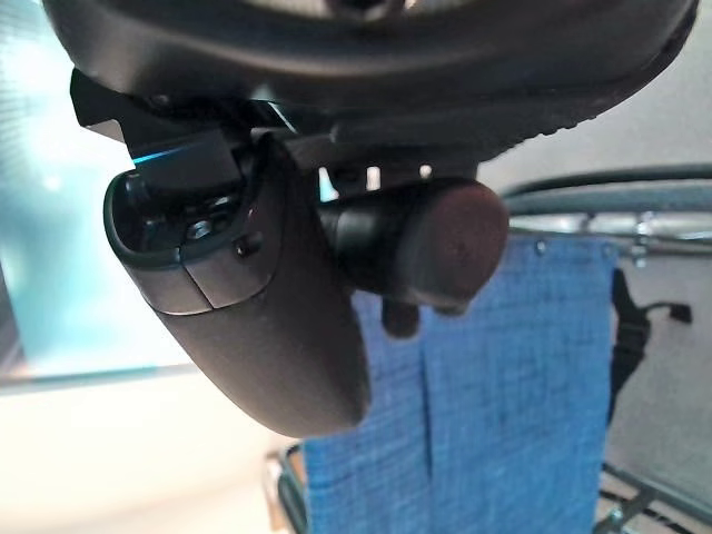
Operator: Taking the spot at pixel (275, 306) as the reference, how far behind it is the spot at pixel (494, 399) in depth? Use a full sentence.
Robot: The difference in camera distance, the spot at pixel (494, 399) minus the spot at pixel (275, 306), is 246 mm.
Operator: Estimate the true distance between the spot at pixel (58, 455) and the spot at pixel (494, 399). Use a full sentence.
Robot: The real-world distance between the spot at pixel (58, 455) and the spot at pixel (494, 399) is approximately 1611 mm.
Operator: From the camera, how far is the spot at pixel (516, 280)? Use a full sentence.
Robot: As far as I can tell, the spot at pixel (516, 280) is 321 mm from the camera.
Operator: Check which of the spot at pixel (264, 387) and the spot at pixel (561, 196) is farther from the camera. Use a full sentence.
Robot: Between the spot at pixel (264, 387) and the spot at pixel (561, 196), the more distant from the lens is the spot at pixel (561, 196).
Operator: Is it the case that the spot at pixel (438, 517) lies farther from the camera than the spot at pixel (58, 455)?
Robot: No
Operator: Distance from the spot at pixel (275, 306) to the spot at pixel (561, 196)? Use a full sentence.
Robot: The distance of the spot at pixel (561, 196) from the spot at pixel (275, 306) is about 364 mm.
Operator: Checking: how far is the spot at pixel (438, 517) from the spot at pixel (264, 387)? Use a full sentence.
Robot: The distance of the spot at pixel (438, 517) from the spot at pixel (264, 387) is about 279 mm.
